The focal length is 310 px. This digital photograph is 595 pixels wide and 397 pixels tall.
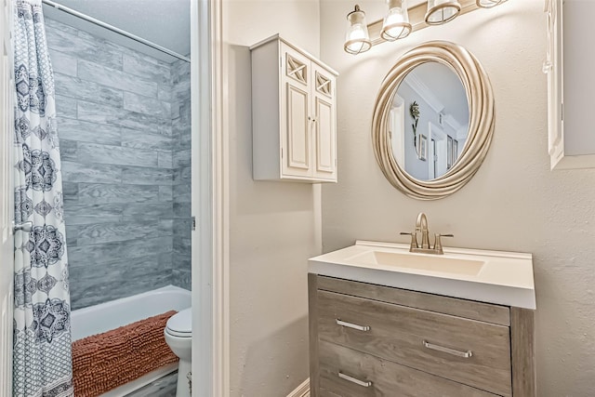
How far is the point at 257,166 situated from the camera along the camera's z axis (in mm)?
1424

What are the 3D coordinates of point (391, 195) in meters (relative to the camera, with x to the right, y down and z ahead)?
(0.52, -0.02, 1.70)

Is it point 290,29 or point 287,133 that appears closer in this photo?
point 287,133

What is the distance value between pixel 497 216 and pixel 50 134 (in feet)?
7.00

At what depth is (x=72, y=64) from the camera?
2246 mm

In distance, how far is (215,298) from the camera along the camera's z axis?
4.16ft

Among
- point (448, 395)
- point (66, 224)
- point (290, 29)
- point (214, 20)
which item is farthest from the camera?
point (66, 224)

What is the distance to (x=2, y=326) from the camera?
89 cm

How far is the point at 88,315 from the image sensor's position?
2270mm

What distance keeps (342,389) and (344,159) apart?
1195 millimetres

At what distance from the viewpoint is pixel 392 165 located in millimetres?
1678

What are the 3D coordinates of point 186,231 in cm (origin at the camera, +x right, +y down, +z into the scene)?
(-99, 30, 274)

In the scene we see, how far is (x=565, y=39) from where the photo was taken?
0.82 meters

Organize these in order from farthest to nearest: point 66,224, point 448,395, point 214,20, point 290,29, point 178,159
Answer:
point 178,159 → point 66,224 → point 290,29 → point 214,20 → point 448,395

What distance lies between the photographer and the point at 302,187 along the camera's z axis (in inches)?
69.9

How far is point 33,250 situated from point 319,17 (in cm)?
199

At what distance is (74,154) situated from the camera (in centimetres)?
226

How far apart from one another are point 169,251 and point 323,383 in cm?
203

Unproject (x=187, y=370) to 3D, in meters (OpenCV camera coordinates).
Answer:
(-0.63, 0.98, 1.74)

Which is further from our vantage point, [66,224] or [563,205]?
[66,224]

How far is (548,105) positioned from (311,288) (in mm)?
1249

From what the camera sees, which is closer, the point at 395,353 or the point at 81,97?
the point at 395,353

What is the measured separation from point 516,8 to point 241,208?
1.53 metres
